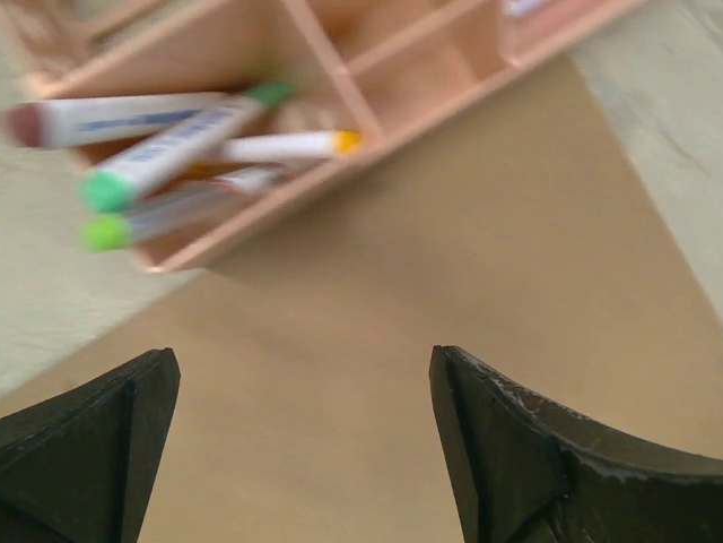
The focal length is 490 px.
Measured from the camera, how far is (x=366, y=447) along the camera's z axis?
242mm

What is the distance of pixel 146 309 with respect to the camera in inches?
8.84

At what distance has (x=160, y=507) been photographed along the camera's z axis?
22.7 centimetres

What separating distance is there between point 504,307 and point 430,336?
4.1 centimetres

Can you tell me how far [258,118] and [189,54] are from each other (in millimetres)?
49

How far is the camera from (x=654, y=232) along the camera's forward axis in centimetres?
26.3

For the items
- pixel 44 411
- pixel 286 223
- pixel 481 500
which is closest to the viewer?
pixel 44 411

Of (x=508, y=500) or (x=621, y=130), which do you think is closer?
(x=508, y=500)

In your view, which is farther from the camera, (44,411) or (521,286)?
(521,286)

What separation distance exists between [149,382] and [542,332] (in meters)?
0.20

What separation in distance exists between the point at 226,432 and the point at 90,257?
0.11 m

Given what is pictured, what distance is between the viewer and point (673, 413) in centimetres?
26.6

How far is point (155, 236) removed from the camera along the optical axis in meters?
0.15

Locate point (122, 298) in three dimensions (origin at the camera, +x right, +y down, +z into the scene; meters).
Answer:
(-0.114, 0.013, 0.223)

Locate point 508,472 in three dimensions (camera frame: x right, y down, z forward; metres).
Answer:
(0.028, 0.038, 0.094)

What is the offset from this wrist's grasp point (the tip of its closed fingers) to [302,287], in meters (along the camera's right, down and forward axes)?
(-0.012, -0.018, 0.089)

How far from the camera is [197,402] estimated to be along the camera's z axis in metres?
0.23

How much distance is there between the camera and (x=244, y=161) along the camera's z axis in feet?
0.60

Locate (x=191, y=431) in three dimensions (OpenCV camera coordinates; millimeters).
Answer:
(-83, 77, 229)

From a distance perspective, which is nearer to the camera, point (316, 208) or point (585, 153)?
point (316, 208)

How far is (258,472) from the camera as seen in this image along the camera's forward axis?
0.767ft

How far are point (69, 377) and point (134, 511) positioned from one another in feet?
0.45

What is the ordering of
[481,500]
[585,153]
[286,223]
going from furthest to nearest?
[585,153], [286,223], [481,500]

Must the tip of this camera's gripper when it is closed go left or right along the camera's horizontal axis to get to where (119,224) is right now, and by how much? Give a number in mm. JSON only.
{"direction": "left", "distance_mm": 51}

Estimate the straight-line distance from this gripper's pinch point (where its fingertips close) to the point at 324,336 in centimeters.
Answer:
9.1

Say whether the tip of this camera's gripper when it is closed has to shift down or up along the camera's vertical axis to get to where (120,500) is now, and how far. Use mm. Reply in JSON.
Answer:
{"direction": "down", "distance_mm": 24}

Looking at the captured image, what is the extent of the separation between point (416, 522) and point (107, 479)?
0.19 metres
